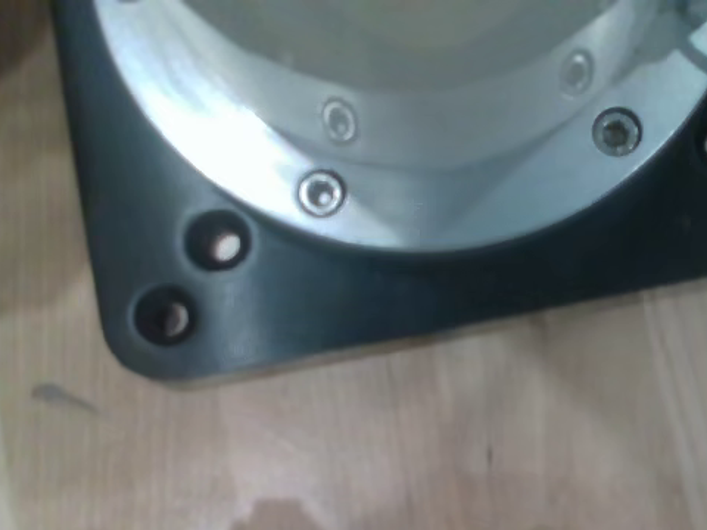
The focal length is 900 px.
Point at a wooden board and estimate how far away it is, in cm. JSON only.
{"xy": [455, 443], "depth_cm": 17.2}
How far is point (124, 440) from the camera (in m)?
0.174
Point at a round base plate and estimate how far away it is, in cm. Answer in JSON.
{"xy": [427, 177], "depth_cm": 15.9}
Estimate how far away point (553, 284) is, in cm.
16.9
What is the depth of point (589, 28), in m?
0.152
